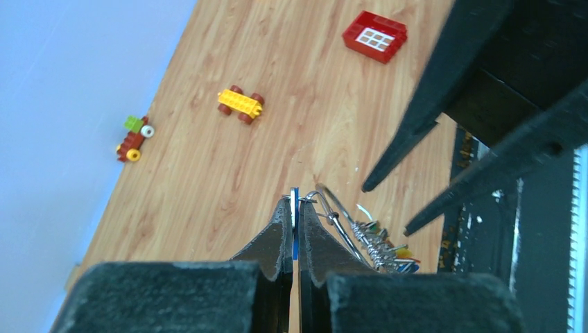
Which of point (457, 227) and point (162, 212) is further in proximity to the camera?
point (162, 212)

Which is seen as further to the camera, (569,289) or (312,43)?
(312,43)

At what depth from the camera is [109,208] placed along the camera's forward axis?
0.69m

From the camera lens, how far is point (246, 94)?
645 mm

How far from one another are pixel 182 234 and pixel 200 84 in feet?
1.18

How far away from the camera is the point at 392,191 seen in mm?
455

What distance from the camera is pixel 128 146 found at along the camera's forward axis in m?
0.69

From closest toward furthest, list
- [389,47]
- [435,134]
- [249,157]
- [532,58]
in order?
1. [532,58]
2. [435,134]
3. [389,47]
4. [249,157]

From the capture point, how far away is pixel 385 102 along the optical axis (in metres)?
0.51

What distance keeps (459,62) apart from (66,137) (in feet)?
2.42

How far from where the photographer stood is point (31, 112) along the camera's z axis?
0.56 m

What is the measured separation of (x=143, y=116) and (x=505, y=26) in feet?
2.63

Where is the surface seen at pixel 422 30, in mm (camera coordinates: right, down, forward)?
(221, -250, 534)

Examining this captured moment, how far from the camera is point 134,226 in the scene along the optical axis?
63.6 cm

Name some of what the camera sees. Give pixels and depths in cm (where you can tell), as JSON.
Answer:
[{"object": "keyring", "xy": [340, 216]}, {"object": "blue key", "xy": [295, 197], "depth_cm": 13.8}]

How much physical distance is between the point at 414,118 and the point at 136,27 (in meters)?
0.79

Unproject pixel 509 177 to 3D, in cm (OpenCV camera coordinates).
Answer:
(9.7, 0.4, 13.6)

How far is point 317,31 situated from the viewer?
629 millimetres
